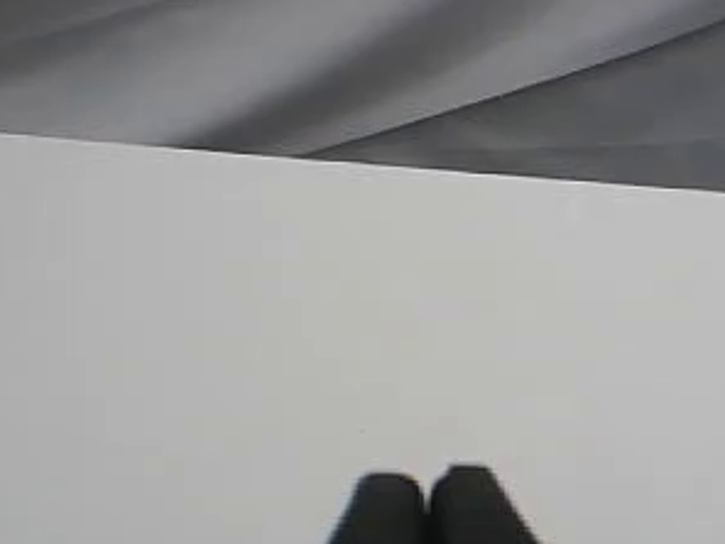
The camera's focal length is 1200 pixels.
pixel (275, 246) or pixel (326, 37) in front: Pixel (275, 246).
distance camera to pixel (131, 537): 43 cm.
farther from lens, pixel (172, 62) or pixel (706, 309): Pixel (172, 62).
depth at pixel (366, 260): 60 cm.
